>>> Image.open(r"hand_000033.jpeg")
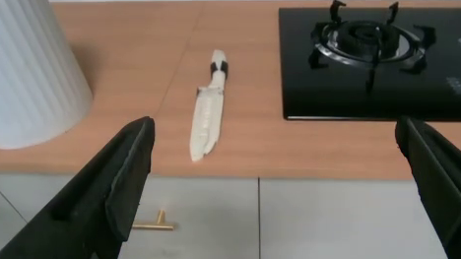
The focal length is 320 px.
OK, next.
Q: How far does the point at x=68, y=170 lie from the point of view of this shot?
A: 17.3 inches
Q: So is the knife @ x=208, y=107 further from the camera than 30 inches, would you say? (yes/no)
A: No
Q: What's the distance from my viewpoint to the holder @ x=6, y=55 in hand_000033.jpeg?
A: 15.6 inches
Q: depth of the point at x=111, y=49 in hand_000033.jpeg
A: 25.1 inches
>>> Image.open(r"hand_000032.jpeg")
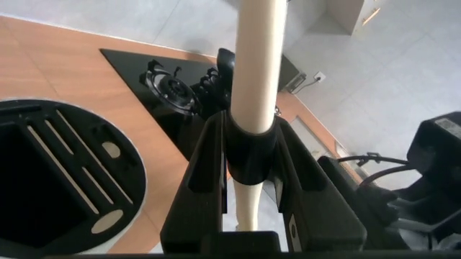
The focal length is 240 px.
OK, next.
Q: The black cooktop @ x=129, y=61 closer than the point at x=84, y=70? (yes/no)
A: No
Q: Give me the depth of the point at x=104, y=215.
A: 7.2 inches
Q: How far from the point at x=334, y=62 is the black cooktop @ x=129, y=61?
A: 63.4 inches
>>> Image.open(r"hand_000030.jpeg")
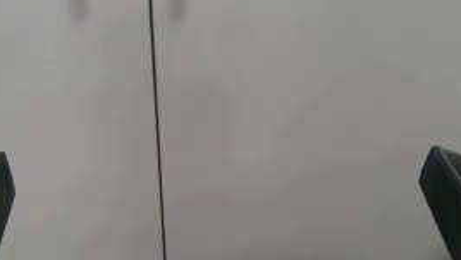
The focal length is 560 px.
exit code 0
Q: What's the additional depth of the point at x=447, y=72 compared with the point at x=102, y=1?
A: 2.9 inches
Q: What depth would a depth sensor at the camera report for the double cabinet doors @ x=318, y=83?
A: 20.5 inches
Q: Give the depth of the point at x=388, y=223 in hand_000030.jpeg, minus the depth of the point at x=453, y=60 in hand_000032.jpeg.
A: -34.6 inches
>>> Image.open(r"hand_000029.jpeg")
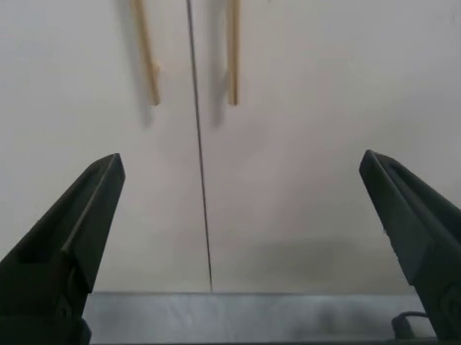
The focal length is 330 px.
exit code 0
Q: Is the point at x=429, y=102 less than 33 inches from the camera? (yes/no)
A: Yes
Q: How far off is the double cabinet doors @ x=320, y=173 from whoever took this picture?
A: 15.9 inches
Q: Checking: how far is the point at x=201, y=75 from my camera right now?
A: 12.0 inches
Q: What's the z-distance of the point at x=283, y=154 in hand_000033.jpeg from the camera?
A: 16.8 inches
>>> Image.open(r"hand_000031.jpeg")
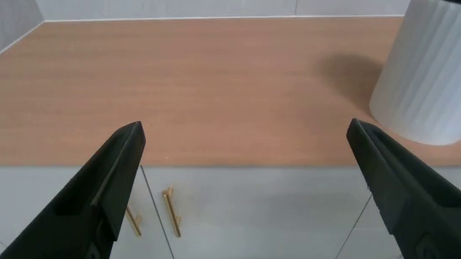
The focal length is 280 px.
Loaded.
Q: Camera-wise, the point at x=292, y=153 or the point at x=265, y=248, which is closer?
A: The point at x=292, y=153
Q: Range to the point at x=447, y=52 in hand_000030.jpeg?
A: 20.1 inches
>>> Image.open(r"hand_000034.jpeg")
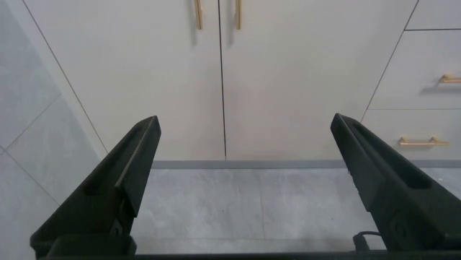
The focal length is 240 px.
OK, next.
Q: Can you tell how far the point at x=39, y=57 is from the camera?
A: 20.6 inches
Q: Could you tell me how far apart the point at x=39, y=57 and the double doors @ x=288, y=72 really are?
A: 22.5 inches
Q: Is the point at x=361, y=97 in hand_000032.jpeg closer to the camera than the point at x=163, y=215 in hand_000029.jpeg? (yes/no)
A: No
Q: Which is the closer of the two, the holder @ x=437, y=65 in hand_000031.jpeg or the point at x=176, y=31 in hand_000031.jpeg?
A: The holder @ x=437, y=65 in hand_000031.jpeg
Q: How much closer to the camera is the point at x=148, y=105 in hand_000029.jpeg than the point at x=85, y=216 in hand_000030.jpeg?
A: 11.0 inches
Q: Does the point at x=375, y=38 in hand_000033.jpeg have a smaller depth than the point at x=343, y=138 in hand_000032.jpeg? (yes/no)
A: Yes
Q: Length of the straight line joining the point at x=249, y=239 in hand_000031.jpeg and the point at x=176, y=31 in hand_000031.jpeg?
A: 22.0 inches
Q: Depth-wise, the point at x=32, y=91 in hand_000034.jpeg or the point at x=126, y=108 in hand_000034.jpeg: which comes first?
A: The point at x=32, y=91 in hand_000034.jpeg
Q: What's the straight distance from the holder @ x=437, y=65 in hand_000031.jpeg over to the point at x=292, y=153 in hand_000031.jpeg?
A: 8.3 inches
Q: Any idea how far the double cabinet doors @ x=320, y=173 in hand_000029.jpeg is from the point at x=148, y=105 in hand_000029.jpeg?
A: 8.7 inches
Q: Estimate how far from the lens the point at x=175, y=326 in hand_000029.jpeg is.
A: 27.6 inches
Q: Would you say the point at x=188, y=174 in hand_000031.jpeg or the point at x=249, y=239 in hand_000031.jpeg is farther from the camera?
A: The point at x=249, y=239 in hand_000031.jpeg
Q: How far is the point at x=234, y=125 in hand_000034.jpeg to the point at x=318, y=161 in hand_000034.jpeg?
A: 15.5 inches
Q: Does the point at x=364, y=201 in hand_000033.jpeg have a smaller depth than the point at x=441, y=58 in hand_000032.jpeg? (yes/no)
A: Yes
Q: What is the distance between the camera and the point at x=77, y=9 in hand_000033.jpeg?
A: 30.6 inches
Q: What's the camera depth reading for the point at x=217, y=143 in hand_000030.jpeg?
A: 21.8 inches
